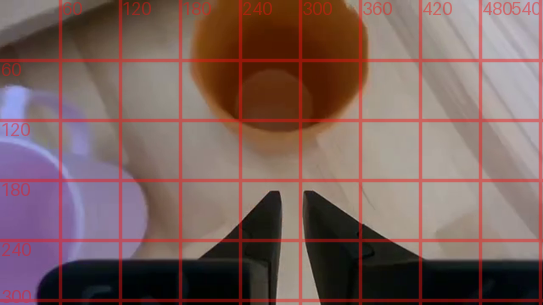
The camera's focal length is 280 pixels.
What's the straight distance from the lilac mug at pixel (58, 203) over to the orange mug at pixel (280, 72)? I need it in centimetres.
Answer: about 19.8 cm
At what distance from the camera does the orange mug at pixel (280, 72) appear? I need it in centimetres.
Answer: about 23.0 cm
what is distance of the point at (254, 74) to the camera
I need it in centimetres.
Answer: about 22.9 cm
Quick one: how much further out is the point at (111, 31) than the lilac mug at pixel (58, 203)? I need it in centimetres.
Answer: about 3.2 cm
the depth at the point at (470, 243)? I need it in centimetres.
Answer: about 21.6 cm
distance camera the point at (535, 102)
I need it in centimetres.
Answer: about 23.6 cm
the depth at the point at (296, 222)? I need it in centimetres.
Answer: about 21.5 cm
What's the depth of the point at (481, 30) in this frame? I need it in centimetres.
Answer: about 24.5 cm
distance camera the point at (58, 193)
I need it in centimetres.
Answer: about 19.9 cm
